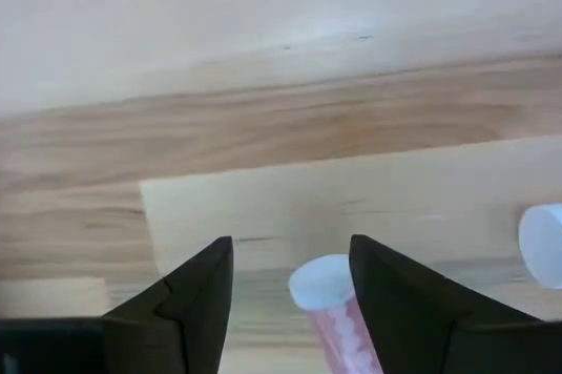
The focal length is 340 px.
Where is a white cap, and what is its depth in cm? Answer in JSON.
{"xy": [556, 231], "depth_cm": 10.3}
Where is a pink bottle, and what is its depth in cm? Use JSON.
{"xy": [320, 282], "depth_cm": 13.9}
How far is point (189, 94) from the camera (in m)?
0.134
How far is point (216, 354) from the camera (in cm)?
8.5
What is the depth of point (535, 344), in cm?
4.2
